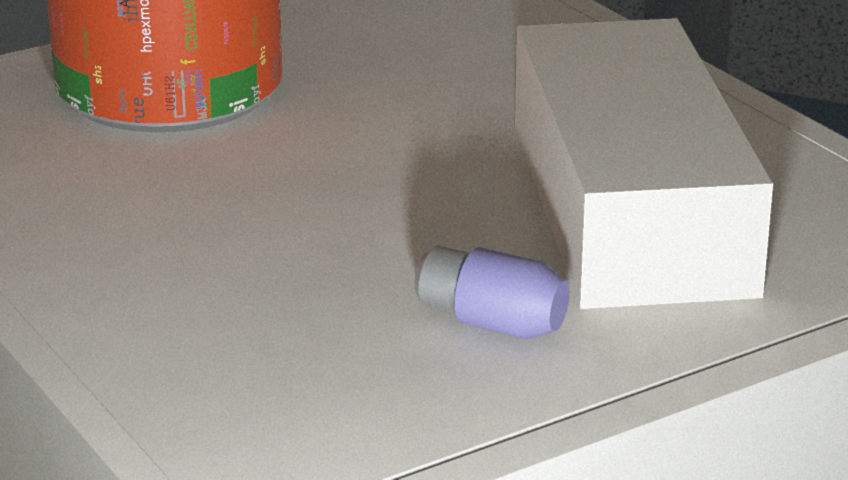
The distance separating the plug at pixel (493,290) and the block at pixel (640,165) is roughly six centimetres.
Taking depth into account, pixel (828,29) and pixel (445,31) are three hundred sixty-three centimetres apart.
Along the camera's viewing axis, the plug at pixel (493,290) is fifty-five centimetres out.
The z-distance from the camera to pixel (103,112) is sixty-seven centimetres.
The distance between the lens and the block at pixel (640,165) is fifty-seven centimetres.
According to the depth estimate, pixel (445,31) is seventy-four centimetres from the camera.
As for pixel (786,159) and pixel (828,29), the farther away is pixel (828,29).
